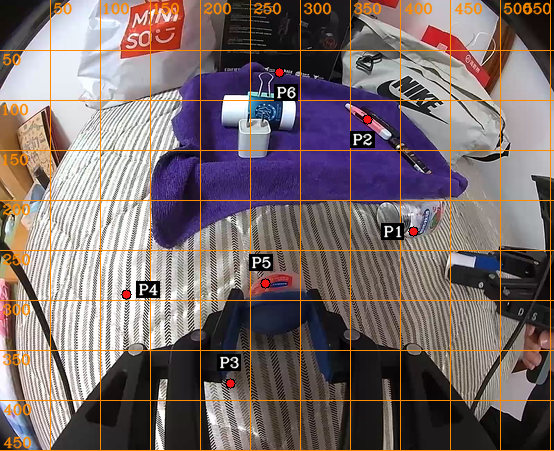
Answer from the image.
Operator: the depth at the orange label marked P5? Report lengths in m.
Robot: 0.115 m
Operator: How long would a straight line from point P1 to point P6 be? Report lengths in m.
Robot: 0.347 m
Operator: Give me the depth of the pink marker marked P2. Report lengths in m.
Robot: 0.256 m
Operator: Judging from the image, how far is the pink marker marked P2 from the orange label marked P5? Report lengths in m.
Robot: 0.285 m
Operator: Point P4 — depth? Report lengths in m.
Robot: 0.118 m
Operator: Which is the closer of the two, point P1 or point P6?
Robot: point P1
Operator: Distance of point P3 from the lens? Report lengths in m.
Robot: 0.104 m
